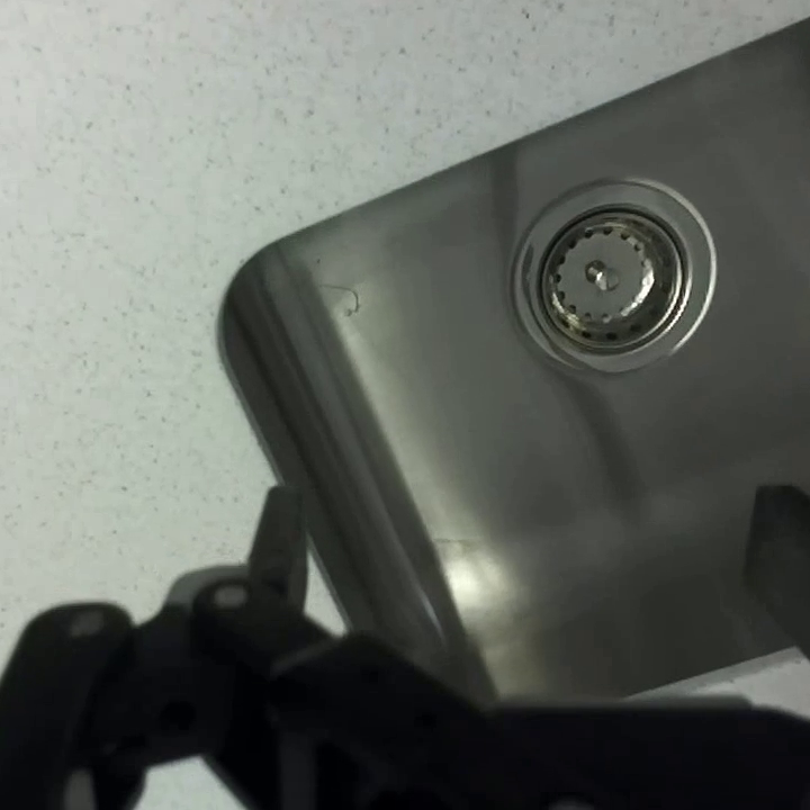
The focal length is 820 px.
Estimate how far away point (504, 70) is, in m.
0.309
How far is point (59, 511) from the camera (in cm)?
37.5
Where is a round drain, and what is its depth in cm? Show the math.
Pixel: (617, 254)
Endpoints: (515, 276), (713, 276)
Size in the image = 713 - 515 = 198 px
Actual size: about 11.6 cm
Distance from the camera = focal length * actual size / size in the image = 820 * 11.6 / 198 = 48.0 cm
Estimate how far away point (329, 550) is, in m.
0.412
